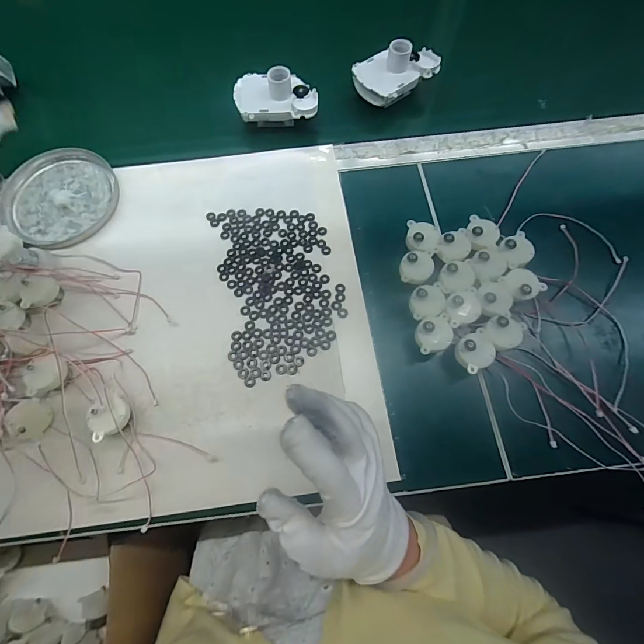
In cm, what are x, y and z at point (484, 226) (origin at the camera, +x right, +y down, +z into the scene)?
(16.7, -9.9, 36.4)

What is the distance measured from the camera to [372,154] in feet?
1.382

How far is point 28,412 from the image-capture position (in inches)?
11.81

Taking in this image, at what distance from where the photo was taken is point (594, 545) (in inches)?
37.55

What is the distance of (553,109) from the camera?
77.6 centimetres

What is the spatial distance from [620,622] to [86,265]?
1.429m

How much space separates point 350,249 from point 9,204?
398 mm

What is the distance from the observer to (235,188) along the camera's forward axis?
402 mm

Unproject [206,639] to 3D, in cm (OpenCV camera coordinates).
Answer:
(-8.6, 23.3, 26.6)

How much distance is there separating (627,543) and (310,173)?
111.4cm

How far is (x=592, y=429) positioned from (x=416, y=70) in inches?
17.18

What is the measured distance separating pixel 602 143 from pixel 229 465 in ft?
1.843

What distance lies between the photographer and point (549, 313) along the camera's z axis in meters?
0.367

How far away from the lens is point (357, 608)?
0.262m

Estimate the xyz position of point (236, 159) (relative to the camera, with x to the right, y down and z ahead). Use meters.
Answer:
(-0.105, -0.199, 0.414)

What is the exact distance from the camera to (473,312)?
337 millimetres

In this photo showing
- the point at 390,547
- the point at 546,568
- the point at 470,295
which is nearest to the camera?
the point at 390,547

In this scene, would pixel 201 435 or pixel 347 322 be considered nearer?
pixel 201 435

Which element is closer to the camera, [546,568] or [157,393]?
[157,393]

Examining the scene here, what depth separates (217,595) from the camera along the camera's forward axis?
1.130 feet

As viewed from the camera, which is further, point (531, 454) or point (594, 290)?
point (594, 290)

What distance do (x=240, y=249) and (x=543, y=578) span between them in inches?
52.35

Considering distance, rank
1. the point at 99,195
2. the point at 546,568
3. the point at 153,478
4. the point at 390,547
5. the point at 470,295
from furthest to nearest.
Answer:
the point at 546,568
the point at 99,195
the point at 470,295
the point at 153,478
the point at 390,547
